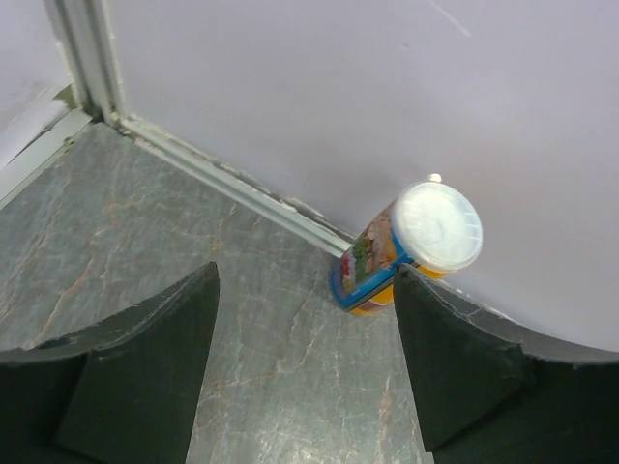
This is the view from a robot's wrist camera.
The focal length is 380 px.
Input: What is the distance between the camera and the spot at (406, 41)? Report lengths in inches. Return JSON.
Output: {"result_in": 9.6}
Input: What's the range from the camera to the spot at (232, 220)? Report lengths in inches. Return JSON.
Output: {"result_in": 14.6}
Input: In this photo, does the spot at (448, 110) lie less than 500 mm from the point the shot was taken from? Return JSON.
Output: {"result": true}
